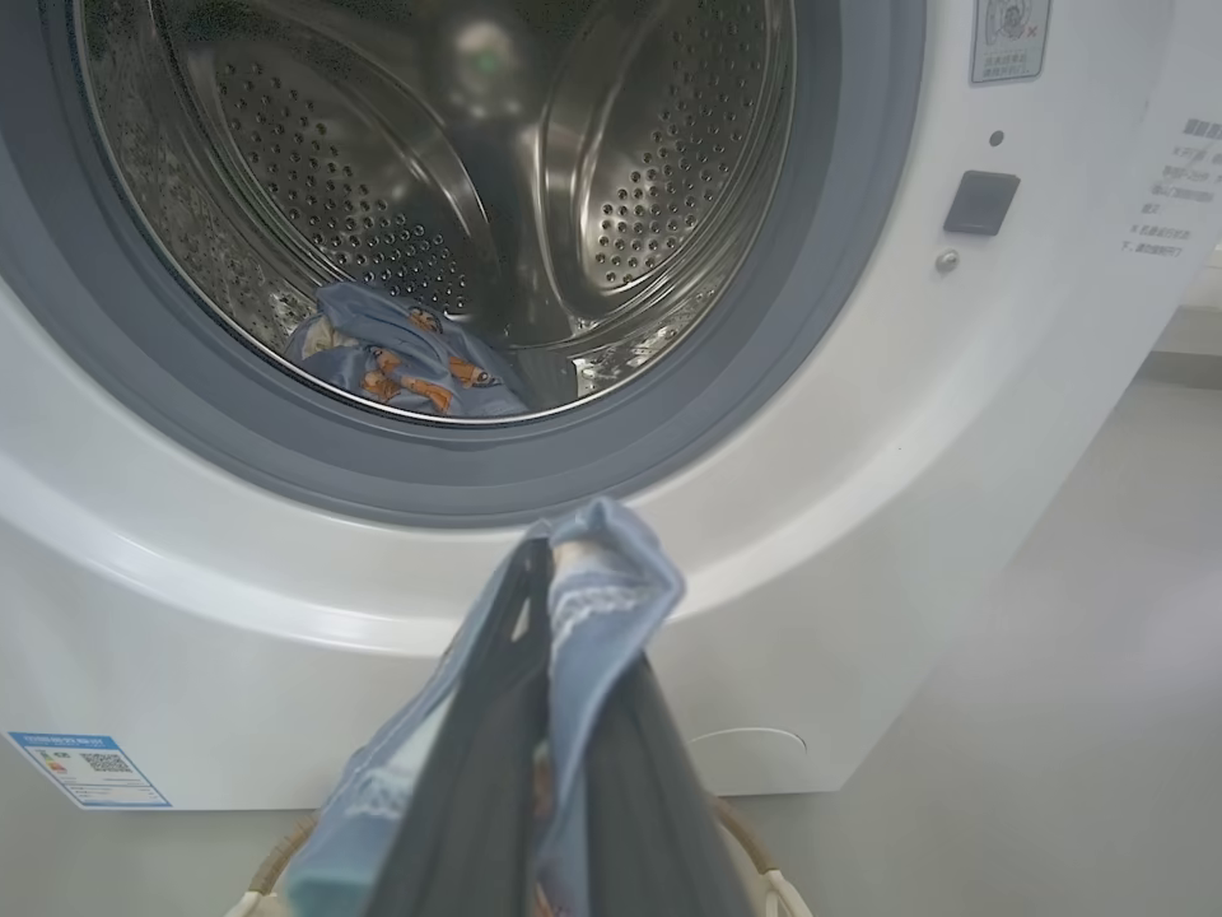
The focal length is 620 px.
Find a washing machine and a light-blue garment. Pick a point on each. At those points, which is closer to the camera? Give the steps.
Washing machine: at (810, 227), depth ~ 22.7 cm
Light-blue garment: at (374, 345), depth ~ 45.1 cm
Comparison: 22.7 < 45.1
Answer: washing machine
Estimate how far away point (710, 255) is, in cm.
58.7
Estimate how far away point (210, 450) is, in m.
0.27
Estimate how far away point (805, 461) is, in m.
0.29
